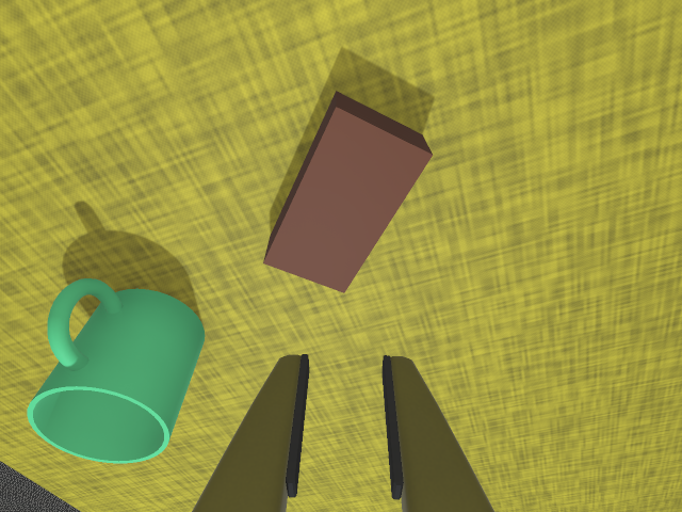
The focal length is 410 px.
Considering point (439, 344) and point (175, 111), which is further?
point (439, 344)

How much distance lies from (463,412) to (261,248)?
244 mm

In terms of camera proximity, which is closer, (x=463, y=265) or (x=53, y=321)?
(x=53, y=321)

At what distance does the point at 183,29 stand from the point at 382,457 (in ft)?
1.310

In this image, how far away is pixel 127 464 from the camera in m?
0.417

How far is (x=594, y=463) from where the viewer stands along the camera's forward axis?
424 mm

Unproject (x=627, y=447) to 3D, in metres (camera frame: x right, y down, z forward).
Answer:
(0.287, 0.192, 0.407)

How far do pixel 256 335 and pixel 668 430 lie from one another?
40.2 cm

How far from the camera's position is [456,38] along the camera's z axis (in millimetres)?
195

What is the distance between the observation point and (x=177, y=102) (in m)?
0.211

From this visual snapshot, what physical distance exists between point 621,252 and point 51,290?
1.274 feet

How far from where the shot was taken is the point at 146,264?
0.886ft

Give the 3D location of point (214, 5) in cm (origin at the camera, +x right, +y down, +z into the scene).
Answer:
(-5.8, -11.5, 18.6)

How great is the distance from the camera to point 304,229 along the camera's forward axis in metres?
0.221

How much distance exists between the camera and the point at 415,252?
26.7cm

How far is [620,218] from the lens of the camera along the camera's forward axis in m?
0.253

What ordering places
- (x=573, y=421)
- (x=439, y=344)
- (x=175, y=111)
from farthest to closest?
(x=573, y=421), (x=439, y=344), (x=175, y=111)
